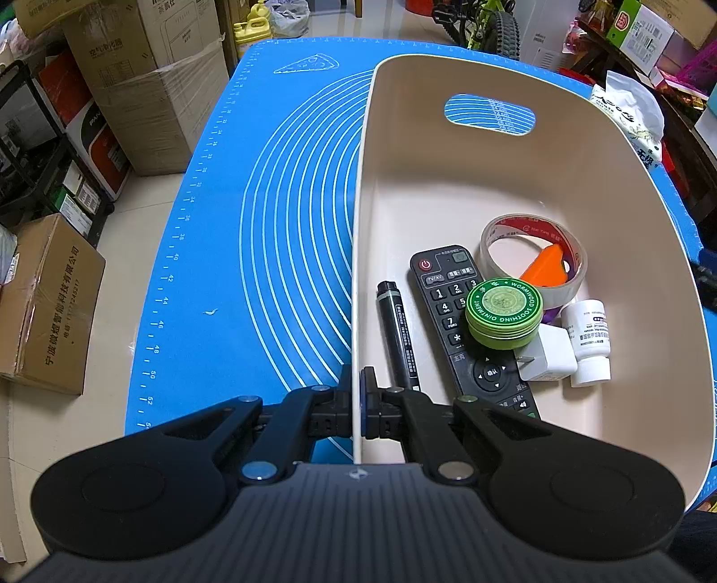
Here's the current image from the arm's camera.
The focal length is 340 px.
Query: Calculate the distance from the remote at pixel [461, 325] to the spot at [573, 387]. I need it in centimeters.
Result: 10.8
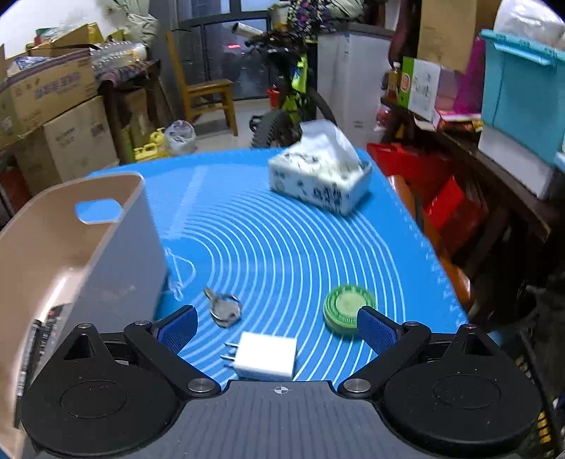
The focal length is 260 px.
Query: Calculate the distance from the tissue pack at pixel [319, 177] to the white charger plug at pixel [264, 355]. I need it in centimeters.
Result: 23.7
